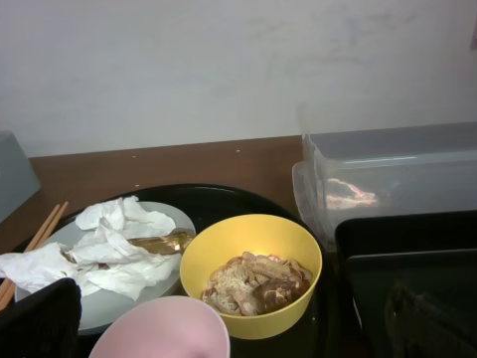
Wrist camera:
how far forward along the approach axis is the golden utensil near (160, 242) relative to the finger tips 19.3 centimeters
Relative to where the hand is now, is the golden utensil near (160, 242) left or right? left
